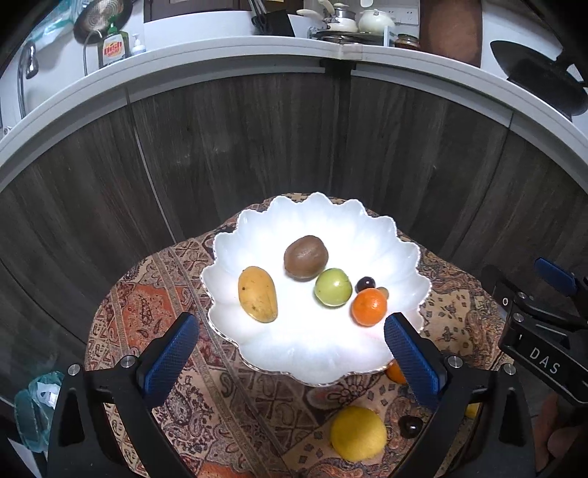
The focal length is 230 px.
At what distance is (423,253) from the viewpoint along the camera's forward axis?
14.41 inches

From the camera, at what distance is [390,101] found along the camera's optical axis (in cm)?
34.7

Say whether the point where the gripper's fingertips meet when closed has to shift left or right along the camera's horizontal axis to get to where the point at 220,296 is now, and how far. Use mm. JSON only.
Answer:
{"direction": "left", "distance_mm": 85}

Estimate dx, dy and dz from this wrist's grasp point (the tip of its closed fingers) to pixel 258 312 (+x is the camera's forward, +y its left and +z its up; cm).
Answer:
(13.0, 3.9, -4.0)

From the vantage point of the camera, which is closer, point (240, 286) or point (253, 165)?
point (240, 286)

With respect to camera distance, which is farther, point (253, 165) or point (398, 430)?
point (253, 165)

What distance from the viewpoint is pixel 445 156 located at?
1.035ft

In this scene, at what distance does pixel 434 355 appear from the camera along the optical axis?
0.220 feet

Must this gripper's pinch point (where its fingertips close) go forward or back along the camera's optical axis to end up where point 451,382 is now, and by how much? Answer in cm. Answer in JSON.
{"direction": "back", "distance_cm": 7.9}

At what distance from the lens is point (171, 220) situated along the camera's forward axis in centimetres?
40.1

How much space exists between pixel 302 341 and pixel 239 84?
0.422 m

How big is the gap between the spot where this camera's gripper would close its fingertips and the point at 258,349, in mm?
126

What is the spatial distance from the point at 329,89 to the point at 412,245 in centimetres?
40.0

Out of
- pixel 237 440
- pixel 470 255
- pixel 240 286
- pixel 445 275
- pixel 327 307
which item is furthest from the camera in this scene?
pixel 470 255

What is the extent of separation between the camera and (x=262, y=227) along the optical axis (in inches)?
13.66

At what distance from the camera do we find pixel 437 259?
36.0 cm

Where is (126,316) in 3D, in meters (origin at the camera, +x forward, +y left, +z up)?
(0.271, 0.257, -0.104)

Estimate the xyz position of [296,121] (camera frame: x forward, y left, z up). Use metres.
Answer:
(0.439, -0.011, 0.280)

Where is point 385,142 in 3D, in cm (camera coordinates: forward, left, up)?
(41.3, -20.0, 22.8)

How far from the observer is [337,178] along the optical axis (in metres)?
0.596

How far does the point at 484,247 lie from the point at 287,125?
0.476 m

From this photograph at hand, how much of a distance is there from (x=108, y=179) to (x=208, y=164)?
0.623 ft

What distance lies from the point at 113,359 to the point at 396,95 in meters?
0.655

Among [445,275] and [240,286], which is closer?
[240,286]

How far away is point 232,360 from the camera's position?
24.5 centimetres

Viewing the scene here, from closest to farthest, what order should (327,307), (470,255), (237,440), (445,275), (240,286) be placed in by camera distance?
1. (237,440)
2. (240,286)
3. (327,307)
4. (445,275)
5. (470,255)

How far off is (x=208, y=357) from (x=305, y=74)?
0.530 meters
